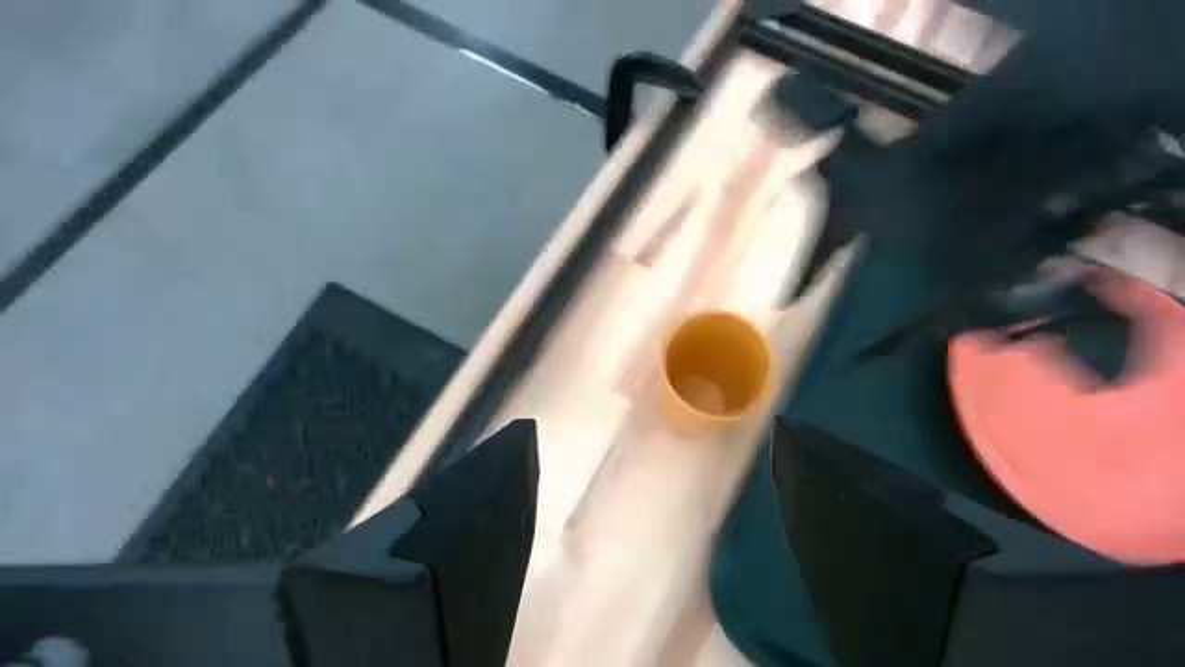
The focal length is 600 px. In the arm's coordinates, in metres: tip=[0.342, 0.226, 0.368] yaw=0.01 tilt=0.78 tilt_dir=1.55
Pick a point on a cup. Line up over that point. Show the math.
Cup: at (717, 354)
Going straight down, the gripper lands at: (600, 574)
Error right in the image ≈ 0.091 m
Error up in the image ≈ 0.159 m
Image right, in the arm's axes = (cos(yaw), sin(yaw)) = (cos(0.01), sin(0.01)) = (1.000, 0.010)
Image up, in the arm's axes = (-sin(yaw), cos(yaw)) = (-0.010, 1.000)
Move = error right × image right + error up × image up = 0.091 × (1.000, 0.010) + 0.159 × (-0.010, 1.000) = (0.089, 0.160) m
New position = tip + move = (0.342, 0.226) + (0.089, 0.160) = (0.431, 0.386) m
Length of the move = √(0.089² + 0.160²) = 0.183 m
Lined up to begin with (within 0.02 m)? 0.183 ≥ 0.02, so no
